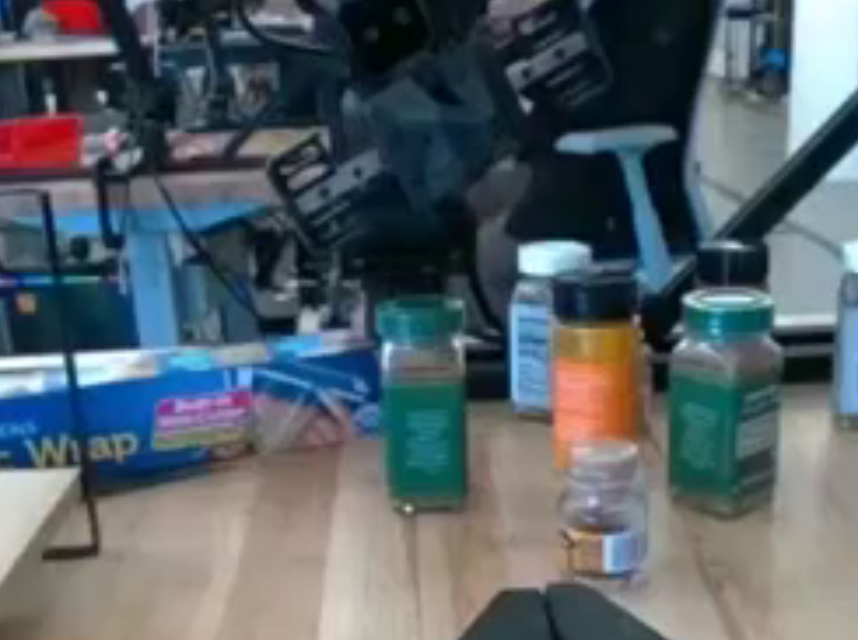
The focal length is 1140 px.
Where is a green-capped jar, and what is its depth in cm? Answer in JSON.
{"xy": [726, 361], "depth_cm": 55.7}
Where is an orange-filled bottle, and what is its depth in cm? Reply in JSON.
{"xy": [593, 292], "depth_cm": 59.3}
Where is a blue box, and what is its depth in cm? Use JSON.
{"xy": [190, 407], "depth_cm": 66.5}
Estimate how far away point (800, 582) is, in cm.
50.3
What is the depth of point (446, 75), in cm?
54.8
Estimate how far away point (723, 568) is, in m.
0.518
